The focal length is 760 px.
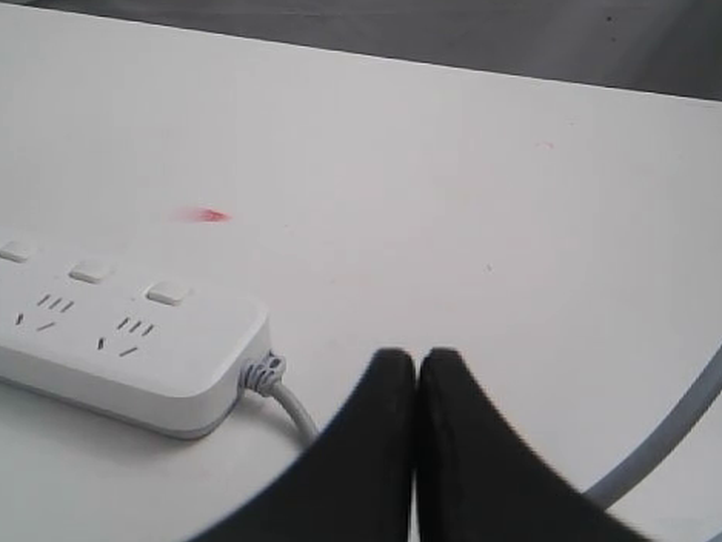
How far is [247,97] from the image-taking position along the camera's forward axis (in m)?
0.608

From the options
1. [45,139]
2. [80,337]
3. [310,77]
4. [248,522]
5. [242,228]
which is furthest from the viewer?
[310,77]

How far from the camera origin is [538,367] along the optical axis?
1.242ft

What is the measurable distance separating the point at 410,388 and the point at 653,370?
1.029ft

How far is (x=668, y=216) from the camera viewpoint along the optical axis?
0.492m

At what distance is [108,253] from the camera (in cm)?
44.2

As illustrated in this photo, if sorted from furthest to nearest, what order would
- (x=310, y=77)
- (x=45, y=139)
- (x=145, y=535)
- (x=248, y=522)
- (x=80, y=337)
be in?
(x=310, y=77) > (x=45, y=139) > (x=80, y=337) > (x=145, y=535) > (x=248, y=522)

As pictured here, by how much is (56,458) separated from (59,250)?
10.6 centimetres

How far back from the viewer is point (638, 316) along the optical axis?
0.412m

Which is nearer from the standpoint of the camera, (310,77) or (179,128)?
(179,128)

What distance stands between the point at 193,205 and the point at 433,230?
151 mm

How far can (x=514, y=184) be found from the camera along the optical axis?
1.695 feet

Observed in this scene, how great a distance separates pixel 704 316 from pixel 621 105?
269 mm

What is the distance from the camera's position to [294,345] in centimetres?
38.5

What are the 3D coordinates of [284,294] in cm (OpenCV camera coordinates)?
(-4.2, 1.3, 41.6)

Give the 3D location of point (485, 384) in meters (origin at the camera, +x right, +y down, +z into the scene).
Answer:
(0.061, 0.055, 0.369)

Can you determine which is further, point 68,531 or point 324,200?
point 324,200

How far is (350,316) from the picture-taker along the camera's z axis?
404mm

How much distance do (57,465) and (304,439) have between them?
0.100 m

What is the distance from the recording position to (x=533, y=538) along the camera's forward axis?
66mm

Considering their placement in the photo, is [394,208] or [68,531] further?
[394,208]

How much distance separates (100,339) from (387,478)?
288 mm

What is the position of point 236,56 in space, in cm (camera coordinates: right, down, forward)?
(-11.0, -19.0, 67.1)
